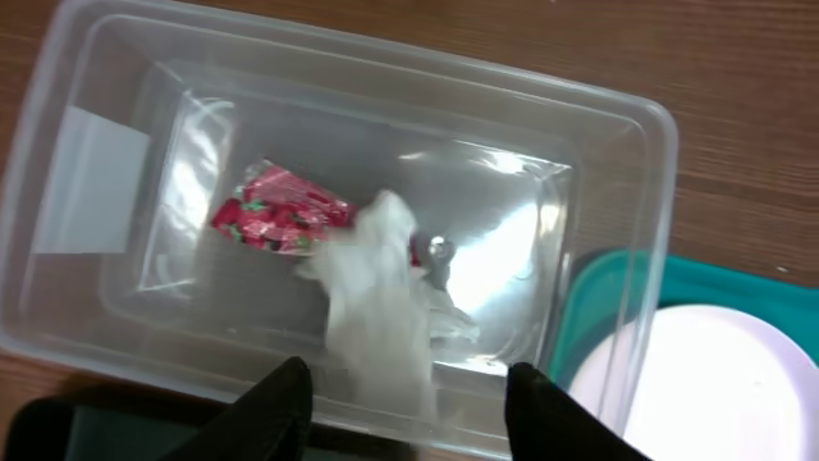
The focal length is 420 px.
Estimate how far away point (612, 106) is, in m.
0.199
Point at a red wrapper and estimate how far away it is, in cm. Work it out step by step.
Pixel: (277, 214)
Edges: (266, 249), (303, 179)
Size in the image = √((303 - 266)² + (249 - 179)²) = 79 px
Physical size ≈ 4.8 cm
Depth = focal length × physical size / size in the image = 420 × 4.8 / 79 = 25.5 cm
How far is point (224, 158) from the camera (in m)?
0.303
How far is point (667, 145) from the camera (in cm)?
19.7
